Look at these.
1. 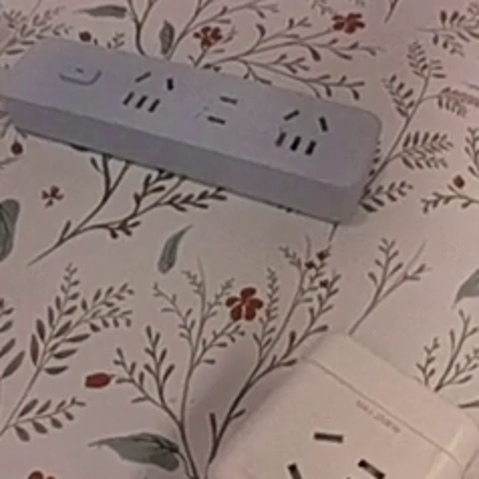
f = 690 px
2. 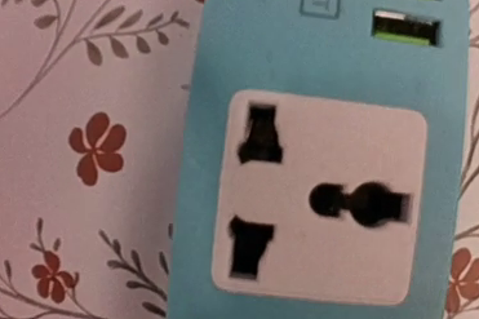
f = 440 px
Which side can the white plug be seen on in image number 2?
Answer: right
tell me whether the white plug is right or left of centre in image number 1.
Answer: right
